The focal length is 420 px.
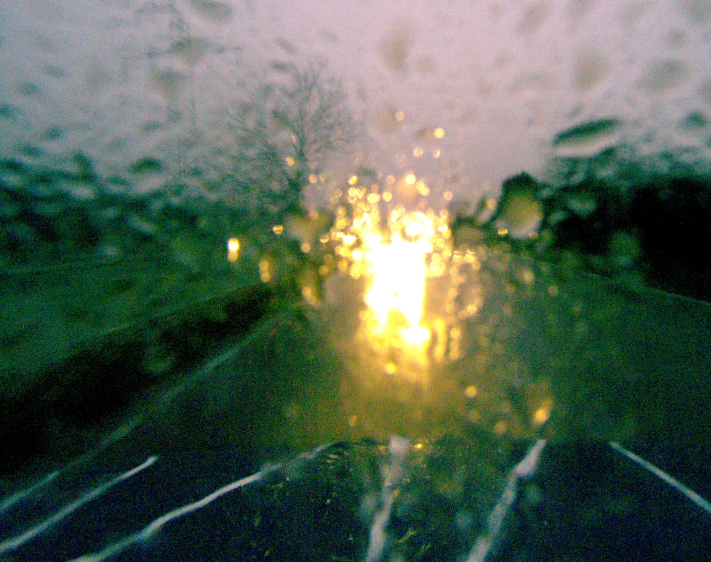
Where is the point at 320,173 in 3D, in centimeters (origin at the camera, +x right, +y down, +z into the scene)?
(-216, -704, 2690)

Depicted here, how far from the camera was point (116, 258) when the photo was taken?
83.2 m

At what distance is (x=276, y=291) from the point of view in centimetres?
1104

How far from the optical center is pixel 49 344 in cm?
1988

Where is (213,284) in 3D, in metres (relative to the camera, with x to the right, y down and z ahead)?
(-12.45, 0.17, 39.51)

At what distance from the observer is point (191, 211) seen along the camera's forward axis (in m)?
47.4

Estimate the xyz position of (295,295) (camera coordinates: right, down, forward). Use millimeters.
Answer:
(-1432, 325, 10718)

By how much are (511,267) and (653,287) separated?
5.90 meters

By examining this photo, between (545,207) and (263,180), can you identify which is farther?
(545,207)

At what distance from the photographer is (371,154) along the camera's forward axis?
25.7 m

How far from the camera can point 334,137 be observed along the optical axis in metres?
26.5

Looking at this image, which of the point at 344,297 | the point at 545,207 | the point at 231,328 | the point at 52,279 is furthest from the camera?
the point at 52,279

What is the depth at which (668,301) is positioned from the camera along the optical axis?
314 inches

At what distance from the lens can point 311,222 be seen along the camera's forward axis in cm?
2902

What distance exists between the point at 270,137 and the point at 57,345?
14093 millimetres

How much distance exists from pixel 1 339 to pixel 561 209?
31.9 m

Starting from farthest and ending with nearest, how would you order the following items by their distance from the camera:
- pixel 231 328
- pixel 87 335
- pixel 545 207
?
pixel 545 207
pixel 87 335
pixel 231 328

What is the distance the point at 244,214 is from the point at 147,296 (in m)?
15.4

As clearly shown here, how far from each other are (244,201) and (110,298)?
51.0 ft

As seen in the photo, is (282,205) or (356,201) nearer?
(282,205)

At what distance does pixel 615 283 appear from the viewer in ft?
34.4

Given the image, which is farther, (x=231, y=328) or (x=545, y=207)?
(x=545, y=207)

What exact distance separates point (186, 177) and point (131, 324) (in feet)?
82.3
